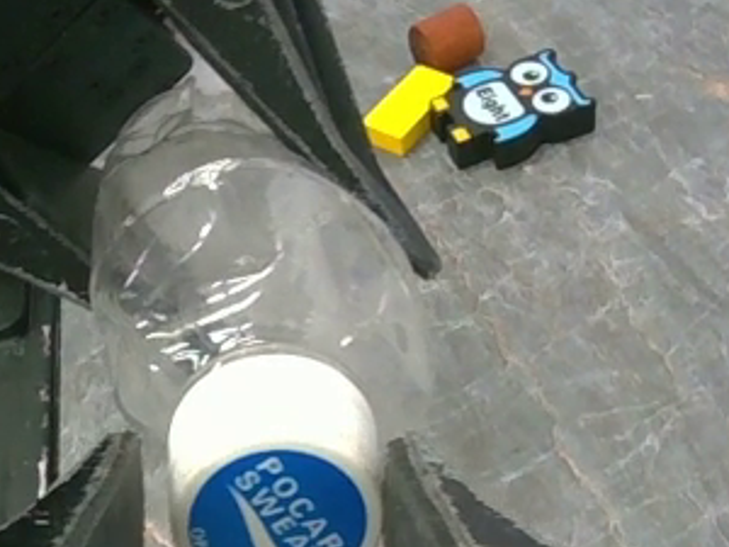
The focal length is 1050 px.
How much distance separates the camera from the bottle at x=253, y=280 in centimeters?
16.9 centimeters
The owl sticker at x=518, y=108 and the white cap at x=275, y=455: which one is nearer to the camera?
the white cap
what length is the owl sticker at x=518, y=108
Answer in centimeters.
7.1 centimeters
